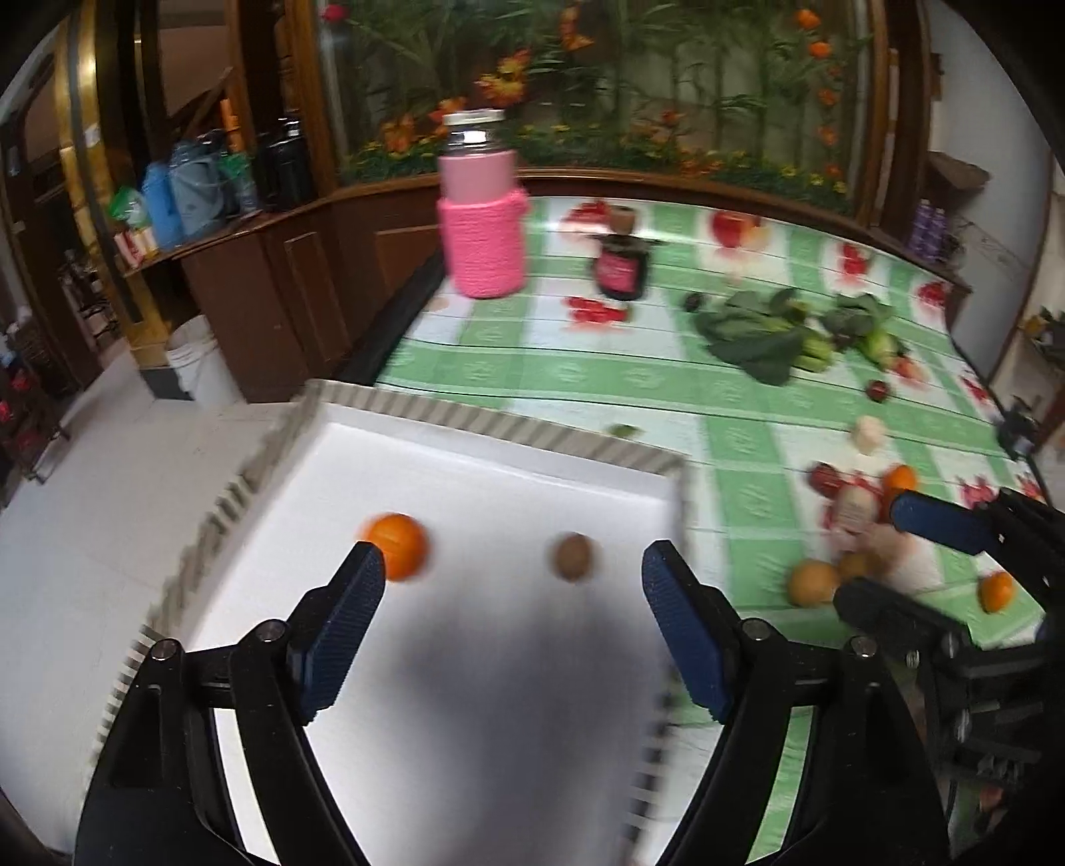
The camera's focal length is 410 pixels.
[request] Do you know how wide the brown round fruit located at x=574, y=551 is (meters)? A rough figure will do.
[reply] Around 0.02 meters across.
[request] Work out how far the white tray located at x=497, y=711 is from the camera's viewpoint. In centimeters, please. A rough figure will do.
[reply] Approximately 14 centimeters.
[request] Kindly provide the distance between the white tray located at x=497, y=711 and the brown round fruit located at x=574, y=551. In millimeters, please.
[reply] Straight line: 81 millimeters.
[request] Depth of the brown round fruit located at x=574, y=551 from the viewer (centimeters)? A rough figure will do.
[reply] It's roughly 18 centimeters from the lens.
